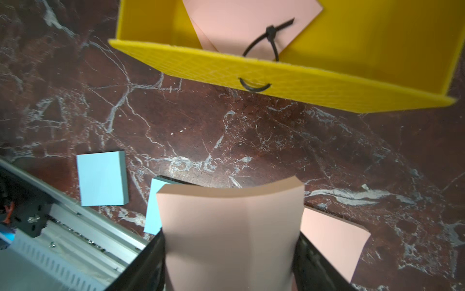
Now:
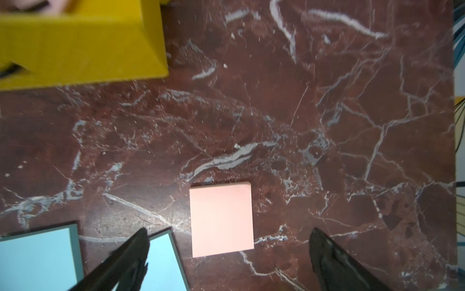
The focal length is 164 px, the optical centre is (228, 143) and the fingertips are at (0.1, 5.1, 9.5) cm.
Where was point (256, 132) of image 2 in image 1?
[393, 181]
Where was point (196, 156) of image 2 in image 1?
[319, 179]
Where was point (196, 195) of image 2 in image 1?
[309, 216]
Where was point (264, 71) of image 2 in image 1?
[432, 120]
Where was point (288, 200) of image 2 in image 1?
[401, 266]
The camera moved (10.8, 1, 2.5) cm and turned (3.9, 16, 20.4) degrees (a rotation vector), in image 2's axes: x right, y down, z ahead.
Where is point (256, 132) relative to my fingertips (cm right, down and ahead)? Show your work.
In image 1: (393, 181)
Lens distortion: small
Corrected for the turn = (393, 181) rotated by (-3.9, -16, -20.4) degrees = (325, 142)
Parallax in x = 325 - 256 = 69 px
Pixels from centre = 325 - 228 = 97 px
Depth = (focal length * move right - pixels from centre * move ahead) / parallax = (164 * 10.8 - 97 * 2.5) / 69 = (1771.2 - 242.5) / 69 = 1528.7 / 69 = 22.2 cm
Right of the camera = (x - centre x) * depth / focal length = (256 - 228) * 22.2 / 164 = 3.8 cm
Down from the camera = (y - centre y) * depth / focal length = (132 - 143) * 22.2 / 164 = -1.5 cm
Offset = (right, down, depth) - fingertips = (3.8, -1.5, 22.2) - (0.1, 5.1, 9.5) = (3.7, -6.6, 12.7) cm
Is that point where the fingertips would close? no
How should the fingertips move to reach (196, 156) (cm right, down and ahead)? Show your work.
In image 1: (319, 179)
Lens distortion: small
Corrected for the turn = (319, 179) rotated by (-3.9, -16, -20.4) degrees = (275, 163)
Parallax in x = 275 - 196 = 79 px
Pixels from centre = 275 - 228 = 47 px
Depth = (focal length * move right - pixels from centre * move ahead) / parallax = (164 * 10.8 - 47 * 2.5) / 79 = (1771.2 - 117.5) / 79 = 1653.7 / 79 = 20.9 cm
Right of the camera = (x - centre x) * depth / focal length = (196 - 228) * 20.9 / 164 = -4.1 cm
Down from the camera = (y - centre y) * depth / focal length = (156 - 143) * 20.9 / 164 = 1.7 cm
Offset = (right, down, depth) - fingertips = (-4.1, 1.7, 20.9) - (0.1, 5.1, 9.5) = (-4.2, -3.4, 11.4) cm
Is that point where the fingertips would close? no
